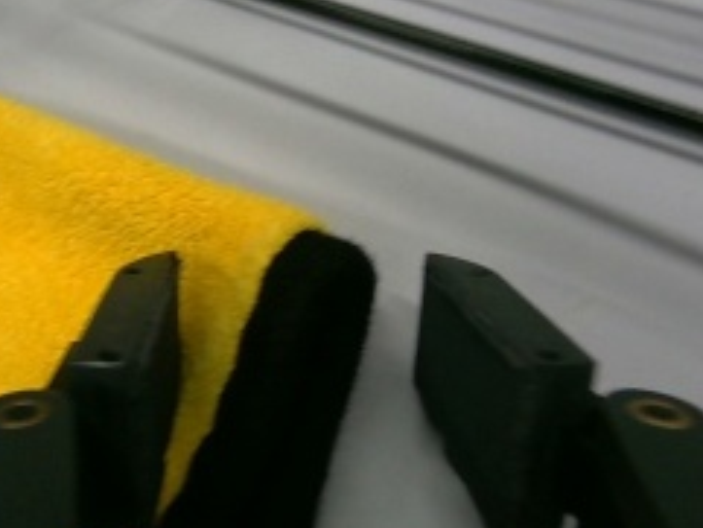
The surface at (666, 77) sits 141 millimetres from the camera.
The distance between the lens and the surface at (401, 319) is 119 millimetres.
The nearer to the camera, of the surface at (266, 77) and the surface at (602, 363), is the surface at (602, 363).
Comparing how far the surface at (71, 412) and the surface at (310, 412) are from the camera, the nearer is the surface at (71, 412).
The surface at (421, 517) has a depth from the camera of 103 millimetres.
As the crow flies, the surface at (310, 412) to the surface at (666, 77) is 100 millimetres.
The surface at (71, 412) and the surface at (266, 77) sit about 108 millimetres from each other.
